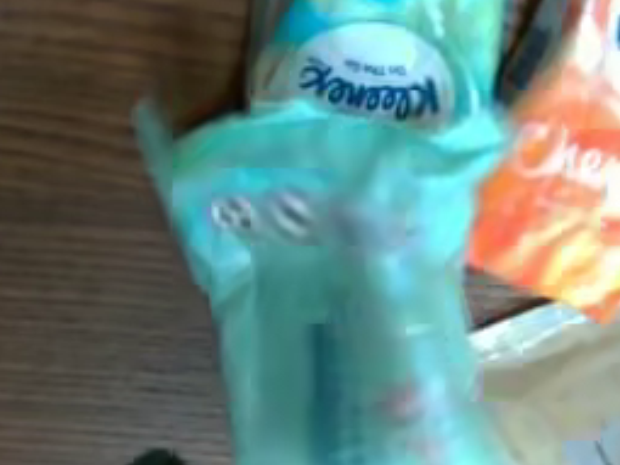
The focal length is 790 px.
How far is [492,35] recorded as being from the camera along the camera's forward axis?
165mm

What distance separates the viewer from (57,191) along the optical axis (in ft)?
0.674

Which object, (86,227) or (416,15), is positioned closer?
(416,15)

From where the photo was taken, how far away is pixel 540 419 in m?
0.207

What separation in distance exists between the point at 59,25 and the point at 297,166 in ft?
0.249

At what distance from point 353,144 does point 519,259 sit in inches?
2.08

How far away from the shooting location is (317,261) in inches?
6.13

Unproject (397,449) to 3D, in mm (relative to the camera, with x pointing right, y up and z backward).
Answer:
(17, -41, -148)

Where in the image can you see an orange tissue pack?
(616,144)

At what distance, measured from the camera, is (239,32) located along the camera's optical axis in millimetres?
191

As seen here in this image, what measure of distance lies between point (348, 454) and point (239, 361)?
0.096ft

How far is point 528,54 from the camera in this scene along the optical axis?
172 mm

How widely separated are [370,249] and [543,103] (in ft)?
0.167

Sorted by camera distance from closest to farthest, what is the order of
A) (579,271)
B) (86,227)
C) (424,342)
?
(424,342)
(579,271)
(86,227)

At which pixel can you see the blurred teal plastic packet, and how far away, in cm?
[334, 327], 15.5 cm

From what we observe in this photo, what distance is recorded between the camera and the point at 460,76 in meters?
0.166

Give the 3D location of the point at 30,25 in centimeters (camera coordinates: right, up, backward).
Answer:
(-6.4, 4.8, -19.2)

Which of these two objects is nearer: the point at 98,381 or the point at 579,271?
the point at 579,271

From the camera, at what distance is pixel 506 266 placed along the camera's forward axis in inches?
7.13
